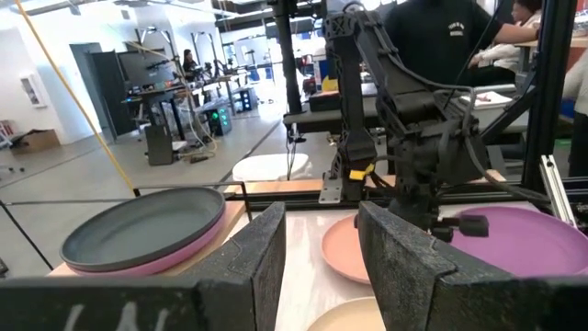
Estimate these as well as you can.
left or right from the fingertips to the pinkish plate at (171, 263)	left
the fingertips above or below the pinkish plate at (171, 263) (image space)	above
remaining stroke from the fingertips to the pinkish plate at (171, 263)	17 centimeters
